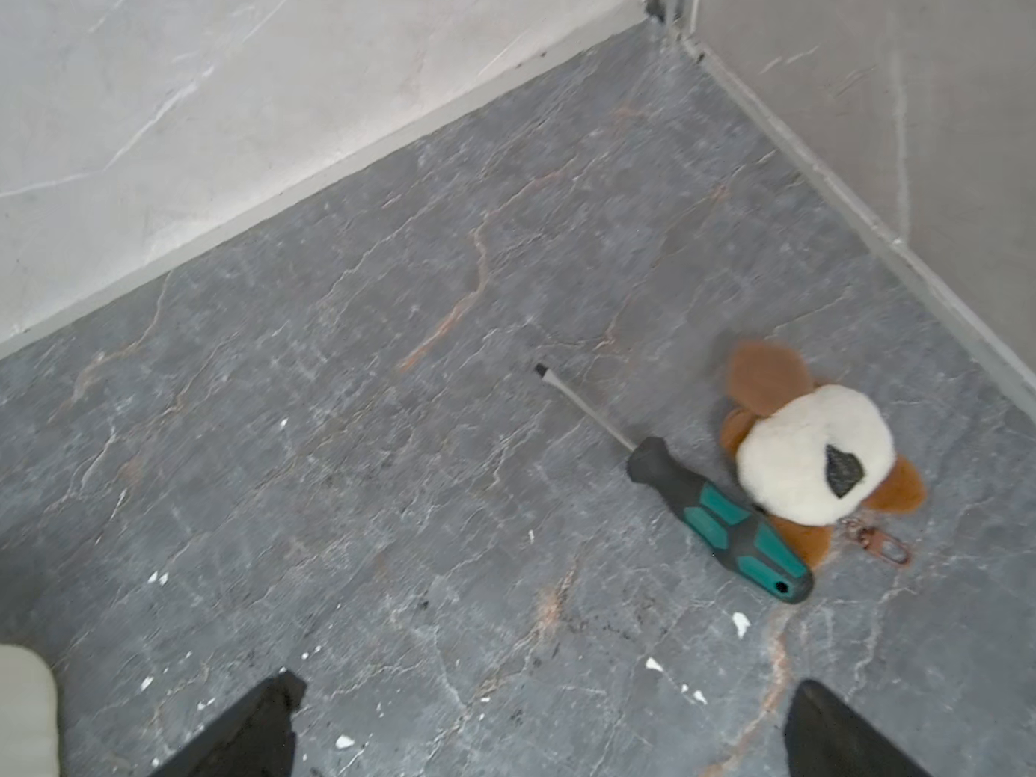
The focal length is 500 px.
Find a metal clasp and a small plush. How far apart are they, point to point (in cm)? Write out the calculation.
Metal clasp: at (883, 543), depth ≈ 26.0 cm
Small plush: at (814, 455), depth ≈ 24.2 cm
Offset in the image plane ≈ 6.3 cm
Depth offset = 26.0 − 24.2 = 1.8 cm
Total distance = √(offset in the image plane² + depth offset²) = √(6.3² + 1.8²) = 6.6 cm
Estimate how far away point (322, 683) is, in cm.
27.0
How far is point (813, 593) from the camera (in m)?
0.26
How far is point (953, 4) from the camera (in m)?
0.28
